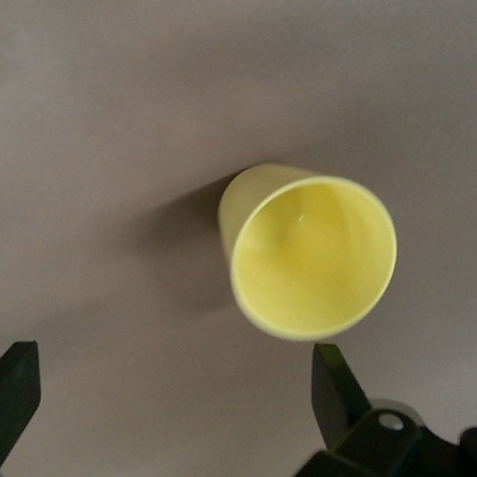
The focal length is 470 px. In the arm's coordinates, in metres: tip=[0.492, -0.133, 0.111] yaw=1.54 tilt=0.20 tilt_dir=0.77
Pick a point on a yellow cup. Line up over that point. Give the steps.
Yellow cup: at (309, 237)
Where the gripper would land: (158, 256)
Offset right in the picture ~ 0.089 m
Offset up in the picture ~ 0.010 m
Picture right, in the arm's axes = (cos(yaw), sin(yaw)) = (cos(1.54), sin(1.54)) = (0.031, 1.000)
Picture up, in the arm's axes = (-sin(yaw), cos(yaw)) = (-1.000, 0.031)
Move = offset right * picture right + offset up * picture up = 0.089 * (0.031, 1.000) + 0.010 * (-1.000, 0.031) = (-0.007, 0.089) m
New position = tip + move = (0.492, -0.133) + (-0.007, 0.089) = (0.485, -0.044) m
Distance to move = sqrt((-0.007)**2 + 0.089**2) = 0.089 m
Lined up to begin with (within 0.02 m)? 0.089 >= 0.02, so no
